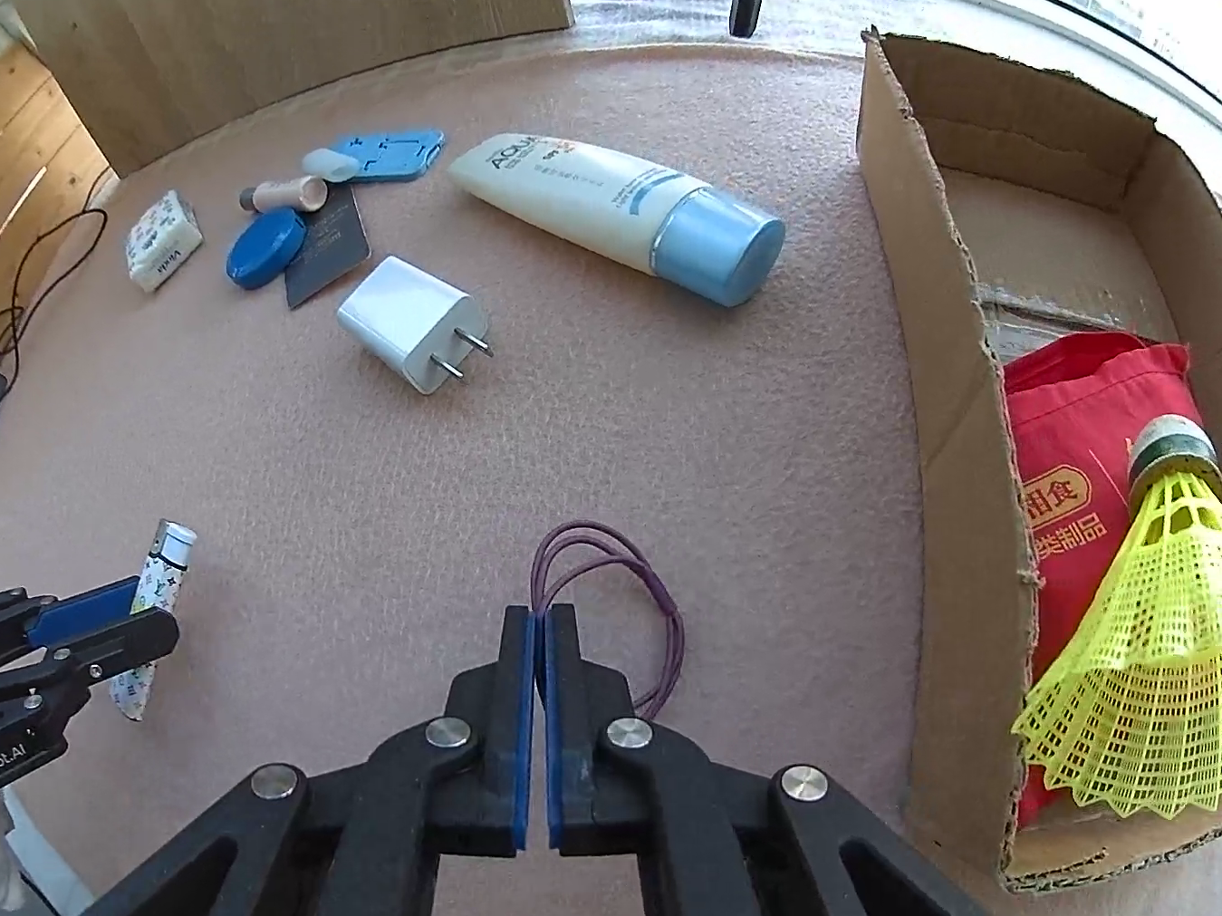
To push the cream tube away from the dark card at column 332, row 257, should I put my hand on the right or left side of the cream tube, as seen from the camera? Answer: left
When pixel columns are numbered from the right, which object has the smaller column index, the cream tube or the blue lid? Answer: the cream tube
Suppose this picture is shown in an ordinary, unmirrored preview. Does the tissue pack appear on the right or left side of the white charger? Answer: left
